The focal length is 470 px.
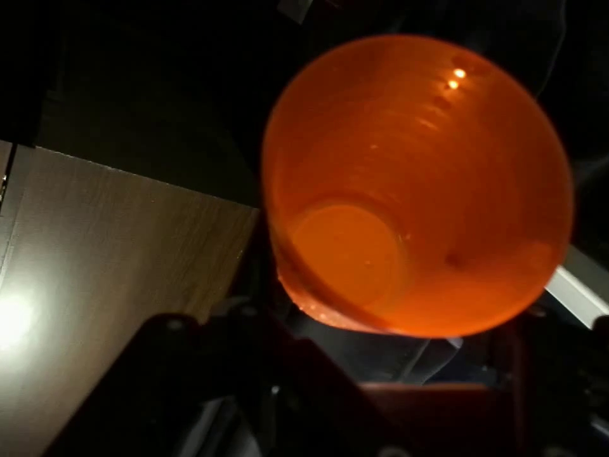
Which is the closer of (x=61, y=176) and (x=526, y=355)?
(x=526, y=355)

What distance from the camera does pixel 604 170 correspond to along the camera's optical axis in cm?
33.7

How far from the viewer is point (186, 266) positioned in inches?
29.40

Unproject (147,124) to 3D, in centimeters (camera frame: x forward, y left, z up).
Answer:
(80.4, 27.7, 18.3)

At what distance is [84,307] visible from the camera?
0.72 meters

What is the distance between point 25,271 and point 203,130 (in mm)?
428

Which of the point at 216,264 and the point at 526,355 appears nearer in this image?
the point at 526,355

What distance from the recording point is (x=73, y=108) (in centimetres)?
71.2

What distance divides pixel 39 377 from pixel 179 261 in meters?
0.33

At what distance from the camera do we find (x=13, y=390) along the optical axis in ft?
2.52

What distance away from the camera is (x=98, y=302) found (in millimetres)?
725

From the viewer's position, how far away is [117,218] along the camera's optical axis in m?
0.65

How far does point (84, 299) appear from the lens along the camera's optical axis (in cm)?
71.1

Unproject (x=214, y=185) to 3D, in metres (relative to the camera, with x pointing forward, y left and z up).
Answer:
(0.725, 0.143, 0.068)

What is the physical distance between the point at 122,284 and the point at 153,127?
0.924ft

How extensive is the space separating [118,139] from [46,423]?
1.829 feet

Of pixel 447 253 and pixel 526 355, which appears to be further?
pixel 447 253
